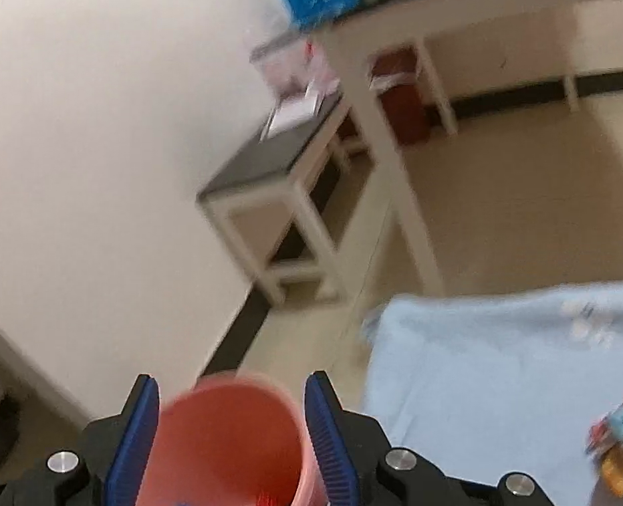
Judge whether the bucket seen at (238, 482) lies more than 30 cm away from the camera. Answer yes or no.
yes
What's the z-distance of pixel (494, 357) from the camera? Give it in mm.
317 mm
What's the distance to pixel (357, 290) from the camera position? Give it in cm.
125.5 cm
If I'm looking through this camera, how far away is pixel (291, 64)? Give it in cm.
159.2 cm
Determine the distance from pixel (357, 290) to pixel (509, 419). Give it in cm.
98.4 cm
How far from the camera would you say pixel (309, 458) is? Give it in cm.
28.0 cm
